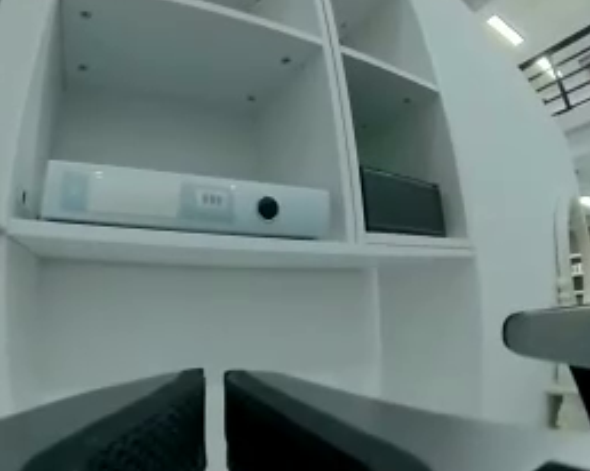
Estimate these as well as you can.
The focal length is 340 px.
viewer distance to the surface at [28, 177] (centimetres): 31
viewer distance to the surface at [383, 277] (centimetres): 82
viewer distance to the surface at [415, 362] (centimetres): 73
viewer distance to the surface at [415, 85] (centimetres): 64
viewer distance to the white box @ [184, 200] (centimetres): 34
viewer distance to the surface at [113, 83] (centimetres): 53
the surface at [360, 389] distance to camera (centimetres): 76
